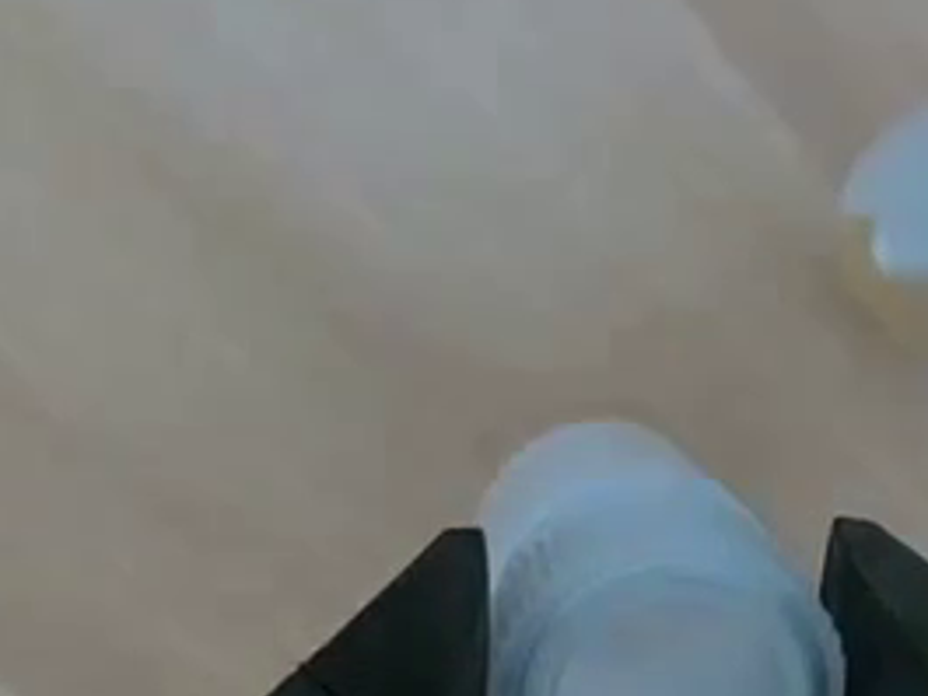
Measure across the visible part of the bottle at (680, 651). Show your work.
Real span ≈ 2.7 cm
Edges: (493, 658), (839, 646)
Span in the image = √((839 − 493)² + (658 − 646)²) = 346 px
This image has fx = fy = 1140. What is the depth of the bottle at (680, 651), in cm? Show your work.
Depth = focal length × real span / span in the image = 1140 × 2.7 / 346 = 8.9 cm
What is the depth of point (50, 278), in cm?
15.6
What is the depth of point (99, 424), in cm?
15.9
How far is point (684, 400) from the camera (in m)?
0.16
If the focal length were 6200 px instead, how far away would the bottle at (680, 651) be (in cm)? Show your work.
Depth = focal length × real span / span in the image = 6200 × 2.7 / 346 = 48.4 cm
